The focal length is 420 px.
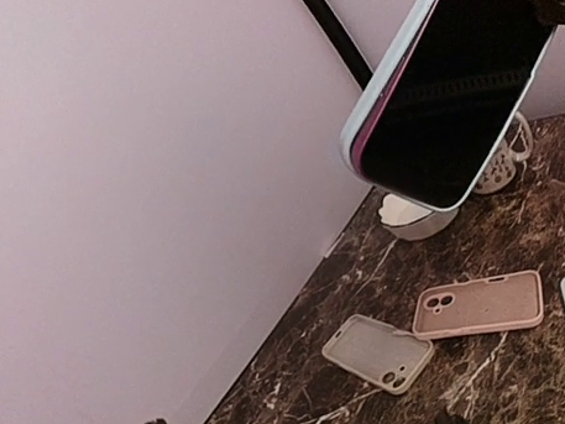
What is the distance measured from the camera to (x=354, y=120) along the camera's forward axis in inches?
6.93

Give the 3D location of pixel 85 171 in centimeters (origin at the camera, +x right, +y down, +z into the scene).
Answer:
(-27.5, -5.7, 54.8)

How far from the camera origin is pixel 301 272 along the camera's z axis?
757mm

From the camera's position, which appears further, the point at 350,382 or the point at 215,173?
the point at 215,173

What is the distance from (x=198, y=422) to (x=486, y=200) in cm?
55.7

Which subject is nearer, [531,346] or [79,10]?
[531,346]

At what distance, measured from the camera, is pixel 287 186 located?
76.2 centimetres

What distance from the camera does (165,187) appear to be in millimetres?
620

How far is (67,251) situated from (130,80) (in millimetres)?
270

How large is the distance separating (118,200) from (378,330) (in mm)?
398

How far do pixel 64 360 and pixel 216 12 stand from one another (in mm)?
622

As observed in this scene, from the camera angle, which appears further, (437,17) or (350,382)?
(350,382)

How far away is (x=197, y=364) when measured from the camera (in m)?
0.615

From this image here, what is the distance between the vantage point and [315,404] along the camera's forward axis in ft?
1.589

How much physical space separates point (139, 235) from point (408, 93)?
502mm

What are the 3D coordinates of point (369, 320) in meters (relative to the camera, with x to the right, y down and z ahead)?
(0.113, 0.142, 0.535)

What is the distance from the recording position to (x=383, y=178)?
0.182 meters

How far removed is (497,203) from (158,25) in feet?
1.969

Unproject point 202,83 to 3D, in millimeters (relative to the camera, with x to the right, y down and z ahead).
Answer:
(-134, -213, 676)

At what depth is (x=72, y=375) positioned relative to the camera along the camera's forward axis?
499mm

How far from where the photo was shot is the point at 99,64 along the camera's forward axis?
57.0 cm

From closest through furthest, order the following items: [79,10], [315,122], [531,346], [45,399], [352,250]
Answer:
[531,346], [45,399], [79,10], [352,250], [315,122]

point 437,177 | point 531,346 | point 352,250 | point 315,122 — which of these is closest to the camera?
point 437,177
